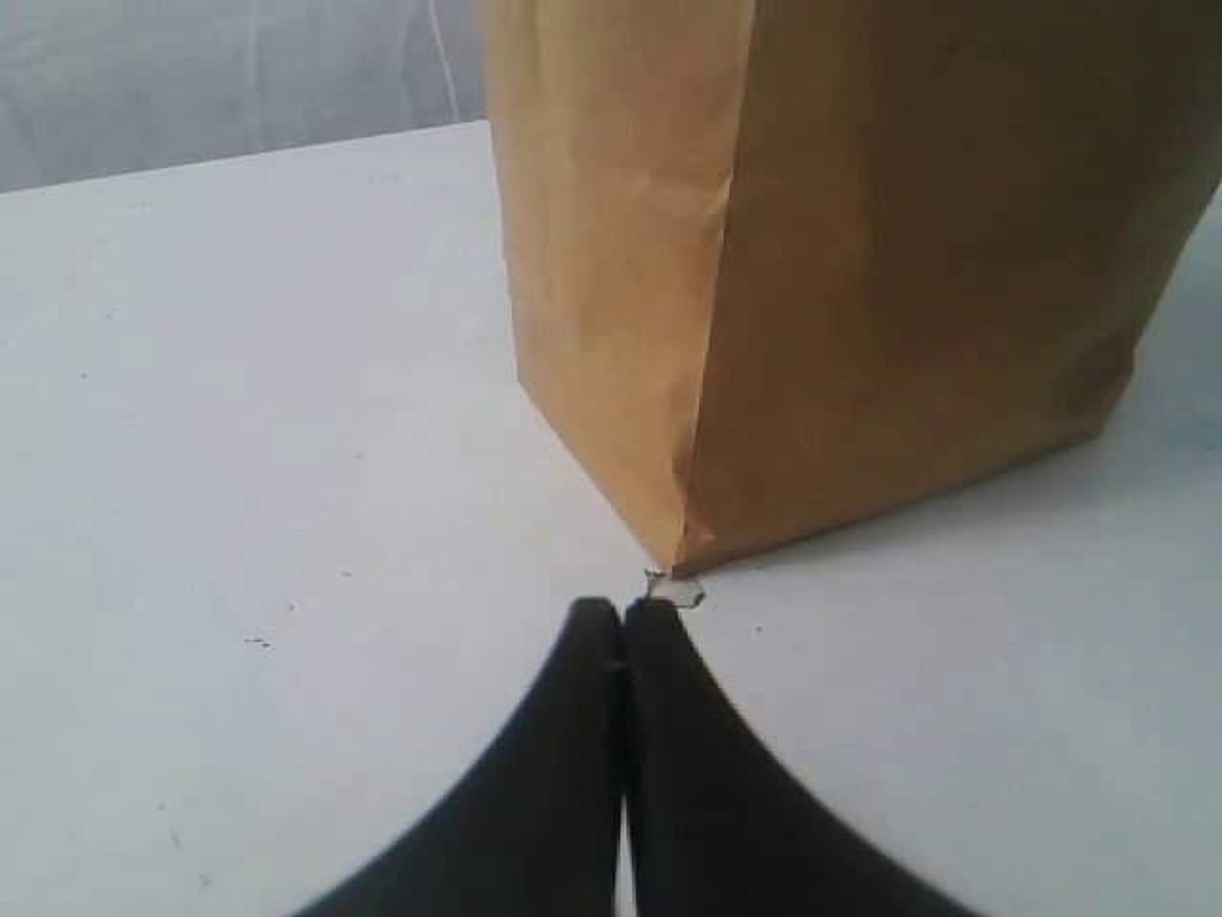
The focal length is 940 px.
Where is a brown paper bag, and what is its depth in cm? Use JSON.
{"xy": [842, 253], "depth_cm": 25.7}
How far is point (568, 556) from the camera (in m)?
0.329
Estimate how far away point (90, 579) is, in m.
0.334
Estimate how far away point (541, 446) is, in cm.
38.3
